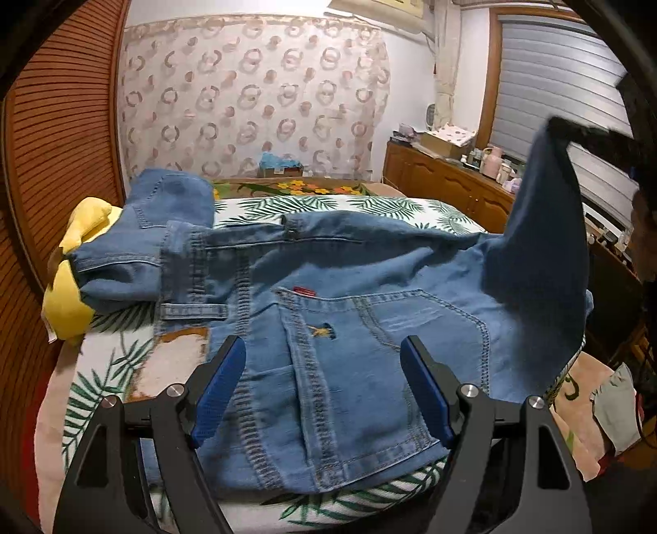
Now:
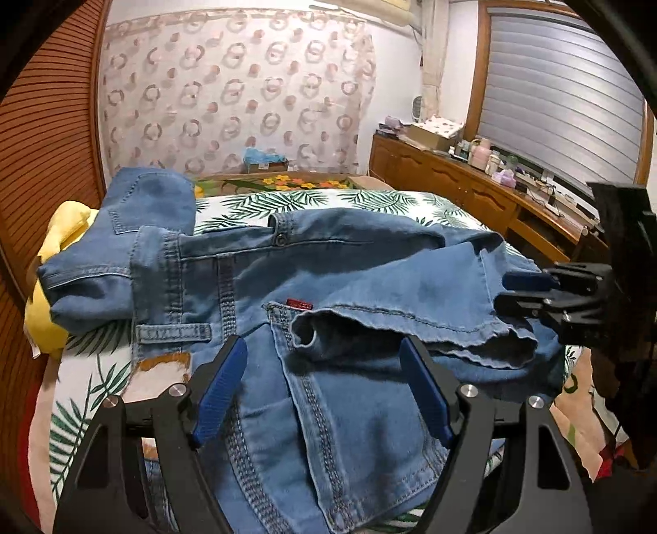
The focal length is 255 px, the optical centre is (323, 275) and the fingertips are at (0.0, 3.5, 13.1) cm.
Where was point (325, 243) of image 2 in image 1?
[330, 240]
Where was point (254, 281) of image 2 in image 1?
[267, 269]
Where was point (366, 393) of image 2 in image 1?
[360, 369]
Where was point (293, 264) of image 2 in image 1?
[301, 257]
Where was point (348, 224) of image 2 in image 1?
[350, 225]
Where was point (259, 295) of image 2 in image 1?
[271, 283]
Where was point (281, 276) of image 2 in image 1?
[290, 266]
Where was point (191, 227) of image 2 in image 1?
[210, 225]
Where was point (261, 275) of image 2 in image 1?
[273, 264]
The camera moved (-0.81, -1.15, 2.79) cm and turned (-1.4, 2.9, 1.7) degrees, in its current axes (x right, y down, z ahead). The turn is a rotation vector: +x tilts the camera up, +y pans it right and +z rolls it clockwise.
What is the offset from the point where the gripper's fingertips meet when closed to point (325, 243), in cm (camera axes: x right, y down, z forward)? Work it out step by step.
Same point in image 1: (330, 240)
Lens distortion: small
Corrected for the turn = (330, 240) rotated by (1.4, -2.9, -1.7) degrees = (316, 234)
Parallax in x = 316 - 325 = -9 px, too small to triangulate
Depth by eye: about 20.0 cm
Right of the camera = (x - centre x) * depth / focal length = (325 - 323) * 20.0 / 255 = 0.2 cm
Down from the camera = (y - centre y) * depth / focal length = (243 - 275) * 20.0 / 255 = -2.5 cm
Offset = (right, down, depth) - fingertips = (0.2, -2.5, 20.0) - (0.0, 3.5, 13.1) = (0.2, -6.0, 6.9) cm
Between the fingers? no
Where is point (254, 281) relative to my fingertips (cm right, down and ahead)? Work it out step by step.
Same point in image 1: (267, 269)
Lens distortion: small
Corrected for the turn = (267, 269) rotated by (1.4, -2.9, -1.7) degrees = (253, 265)
Parallax in y = 265 - 281 = -16 px
Pixels from centre = 265 - 275 = -10 px
Depth = (focal length * move down - pixels from centre * move ahead) / parallax = (255 * (-1.15) - (-10) * 2.79) / (-16) = (-293.25 - (-27.9)) / (-16) = -265.35 / (-16) = 16.6 cm
Right of the camera = (x - centre x) * depth / focal length = (254 - 323) * 16.6 / 255 = -4.5 cm
Down from the camera = (y - centre y) * depth / focal length = (281 - 275) * 16.6 / 255 = 0.4 cm
Offset = (right, down, depth) - fingertips = (-4.5, 0.4, 16.6) - (0.0, 3.5, 13.1) = (-4.5, -3.1, 3.5) cm
Between the fingers? no
